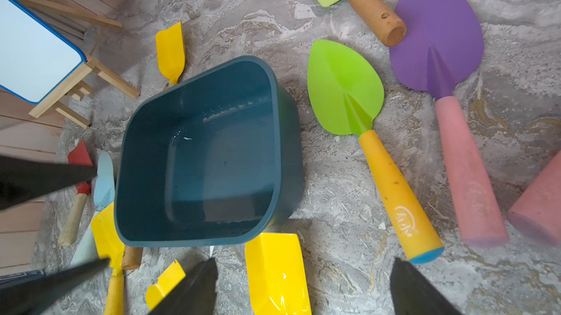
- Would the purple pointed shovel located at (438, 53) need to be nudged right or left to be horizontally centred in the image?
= left
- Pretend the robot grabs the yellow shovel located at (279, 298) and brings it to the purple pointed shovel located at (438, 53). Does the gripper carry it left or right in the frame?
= right
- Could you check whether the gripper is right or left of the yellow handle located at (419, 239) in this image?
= left
